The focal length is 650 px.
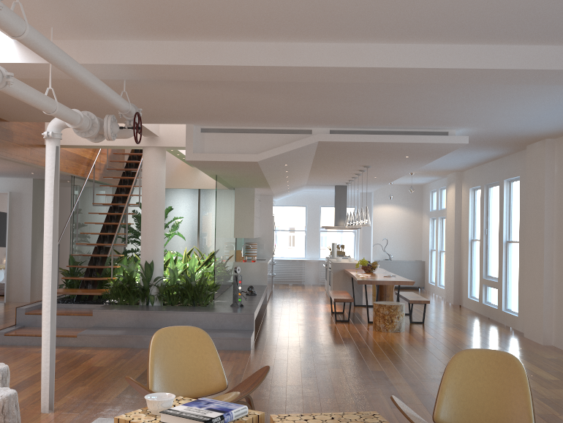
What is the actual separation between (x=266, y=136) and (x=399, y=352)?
3.08 meters

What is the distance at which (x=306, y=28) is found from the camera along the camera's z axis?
4410 mm

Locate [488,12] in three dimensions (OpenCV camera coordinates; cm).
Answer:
(128, -123, 404)

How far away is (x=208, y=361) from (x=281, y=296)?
32.4 ft

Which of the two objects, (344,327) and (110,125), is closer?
(110,125)

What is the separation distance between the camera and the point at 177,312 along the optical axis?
832 cm

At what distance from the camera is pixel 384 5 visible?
155 inches

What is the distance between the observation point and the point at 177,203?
13.4 meters

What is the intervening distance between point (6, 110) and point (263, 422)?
541 centimetres

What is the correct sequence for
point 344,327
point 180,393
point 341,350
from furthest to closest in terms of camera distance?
point 344,327
point 341,350
point 180,393

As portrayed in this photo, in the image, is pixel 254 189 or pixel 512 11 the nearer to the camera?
pixel 512 11

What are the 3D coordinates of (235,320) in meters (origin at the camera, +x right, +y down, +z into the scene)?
(-0.60, 1.40, 8.32)

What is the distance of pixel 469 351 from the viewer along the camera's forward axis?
12.9 ft

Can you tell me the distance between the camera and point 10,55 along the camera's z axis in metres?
4.77

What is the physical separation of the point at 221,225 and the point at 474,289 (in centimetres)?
521

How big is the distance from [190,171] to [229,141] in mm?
5448

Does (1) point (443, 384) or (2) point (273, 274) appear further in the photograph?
(2) point (273, 274)

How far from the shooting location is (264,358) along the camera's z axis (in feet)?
23.7

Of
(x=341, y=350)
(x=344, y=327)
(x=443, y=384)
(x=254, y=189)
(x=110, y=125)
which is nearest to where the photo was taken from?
(x=443, y=384)

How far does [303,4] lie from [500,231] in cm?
777

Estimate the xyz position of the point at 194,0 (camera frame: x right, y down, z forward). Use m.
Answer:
(-0.52, -1.26, 3.90)

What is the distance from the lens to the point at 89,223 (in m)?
10.5

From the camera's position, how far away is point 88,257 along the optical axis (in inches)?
449
